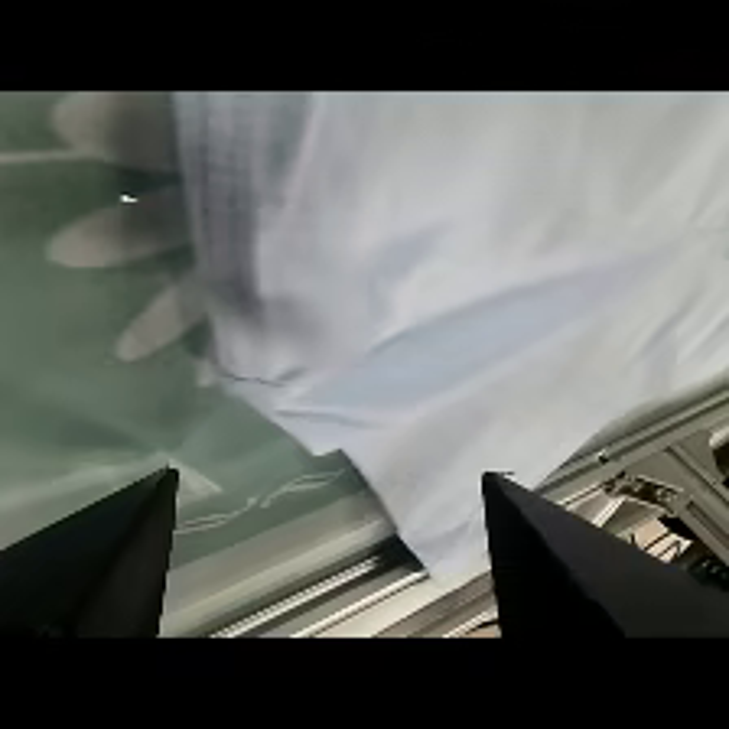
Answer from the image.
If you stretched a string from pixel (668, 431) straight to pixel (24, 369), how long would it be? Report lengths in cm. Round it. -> 35 cm.
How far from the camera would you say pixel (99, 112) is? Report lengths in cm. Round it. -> 11 cm.
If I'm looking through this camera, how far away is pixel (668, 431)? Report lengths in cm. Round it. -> 40 cm.
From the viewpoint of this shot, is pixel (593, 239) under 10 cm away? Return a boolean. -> False
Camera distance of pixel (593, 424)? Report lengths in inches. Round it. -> 14 in.
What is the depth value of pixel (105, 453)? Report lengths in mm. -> 171 mm.
